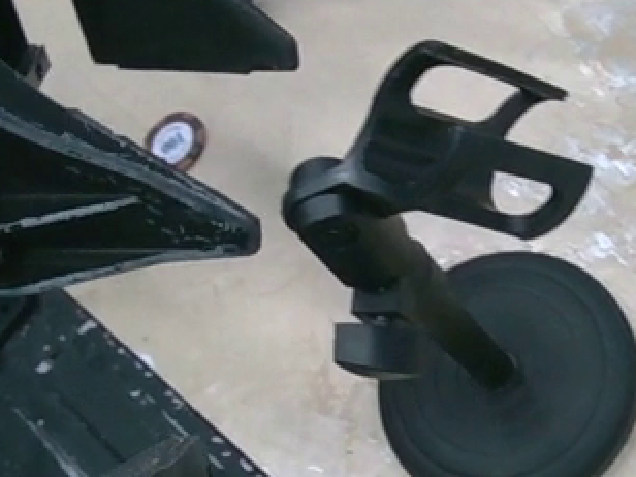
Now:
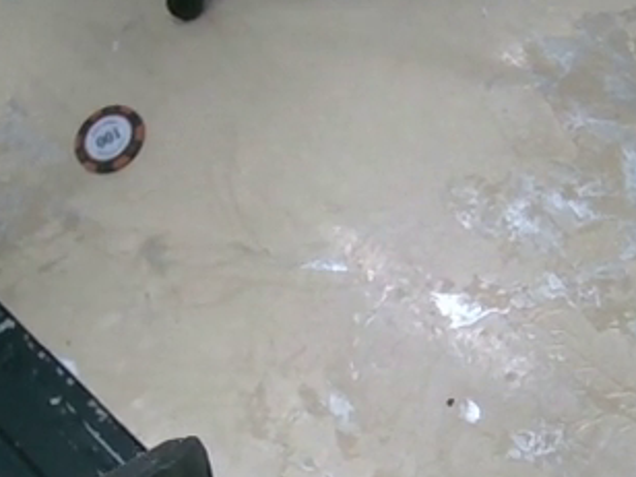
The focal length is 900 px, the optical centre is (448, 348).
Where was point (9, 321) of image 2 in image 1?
[91, 322]
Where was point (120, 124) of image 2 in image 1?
[183, 130]
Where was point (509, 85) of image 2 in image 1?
[549, 54]
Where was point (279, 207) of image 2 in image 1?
hidden
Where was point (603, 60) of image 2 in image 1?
out of view
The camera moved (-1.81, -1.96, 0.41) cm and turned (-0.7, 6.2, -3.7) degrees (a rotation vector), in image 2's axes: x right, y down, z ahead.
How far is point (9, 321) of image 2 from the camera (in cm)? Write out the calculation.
Same point in image 1: (91, 322)
Lens distortion: small
With the camera's turn undone = (91, 322) rotated by (0.7, -6.2, 3.7) degrees = (-24, 282)
Parallax in y = 282 - 321 = -39 px
Pixels from centre = 282 - 348 = -66 px
Depth = (focal length * move down - pixels from centre * move ahead) / parallax = (900 * (-1.96) - (-66) * 0.41) / (-39) = (-1764 - (-27.06)) / (-39) = -1736.94 / (-39) = 44.5 cm
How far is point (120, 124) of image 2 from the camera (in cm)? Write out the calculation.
Same point in image 1: (183, 130)
Lens distortion: small
With the camera's turn undone = (183, 130) rotated by (0.7, -6.2, 3.7) degrees = (88, 89)
Parallax in y = 89 - 124 = -35 px
Pixels from centre = 89 - 348 = -259 px
Depth = (focal length * move down - pixels from centre * move ahead) / parallax = (900 * (-1.96) - (-259) * 0.41) / (-35) = (-1764 - (-106.19)) / (-35) = -1657.81 / (-35) = 47.4 cm
